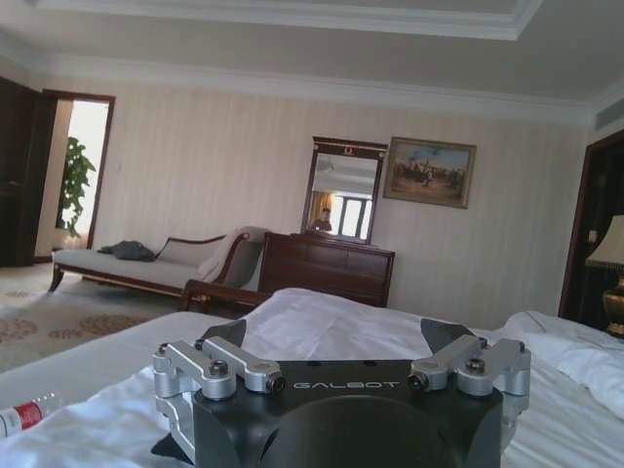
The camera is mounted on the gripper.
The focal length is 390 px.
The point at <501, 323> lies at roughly 349.8cm from the camera.
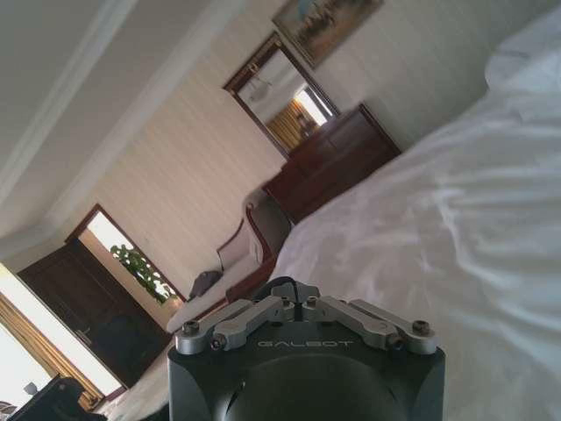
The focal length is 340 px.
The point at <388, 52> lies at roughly 296.0cm from the camera.
